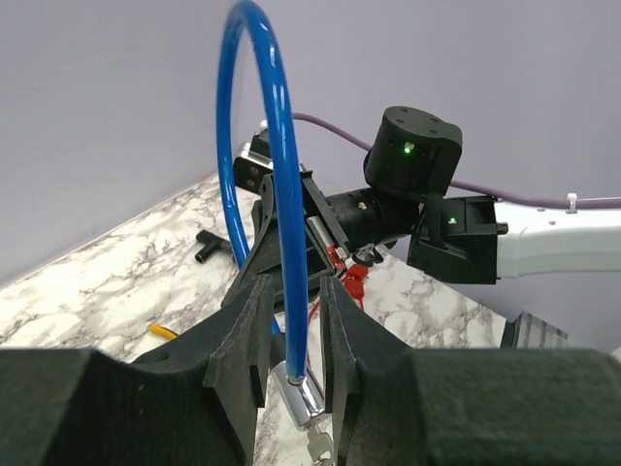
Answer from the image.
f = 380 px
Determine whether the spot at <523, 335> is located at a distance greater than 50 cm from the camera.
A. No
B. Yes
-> B.
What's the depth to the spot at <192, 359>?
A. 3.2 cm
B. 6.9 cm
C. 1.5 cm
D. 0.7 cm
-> B.
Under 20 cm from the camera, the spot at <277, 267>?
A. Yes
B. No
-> B.
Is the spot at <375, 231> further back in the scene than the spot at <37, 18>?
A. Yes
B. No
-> B.
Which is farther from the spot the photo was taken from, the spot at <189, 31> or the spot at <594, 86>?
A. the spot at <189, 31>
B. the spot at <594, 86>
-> A.
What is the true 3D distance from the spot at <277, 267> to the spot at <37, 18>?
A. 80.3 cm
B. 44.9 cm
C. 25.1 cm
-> B.
